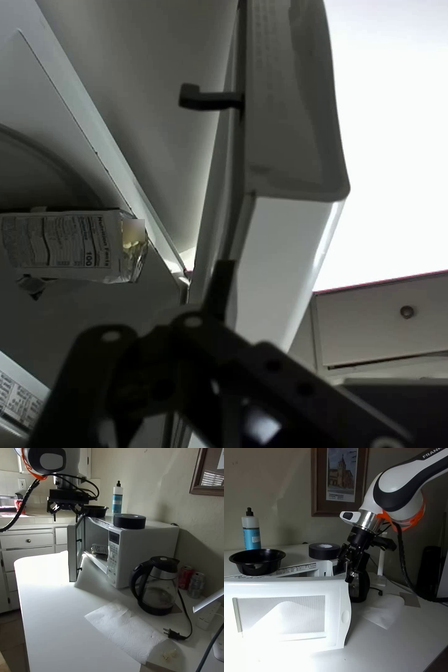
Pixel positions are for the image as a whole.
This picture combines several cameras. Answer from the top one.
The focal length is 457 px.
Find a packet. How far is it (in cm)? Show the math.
Position in the image: (56, 242)
Edges: (1, 253), (147, 248)
Apparent size = √((147 − 1)² + (253 − 248)²) = 146 px
True size ≈ 14.8 cm
Depth = focal length × true size ÷ apparent size = 457 × 14.8 ÷ 146 = 46.3 cm
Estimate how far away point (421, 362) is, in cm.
118.2
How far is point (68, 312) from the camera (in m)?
0.608
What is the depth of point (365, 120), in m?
0.482
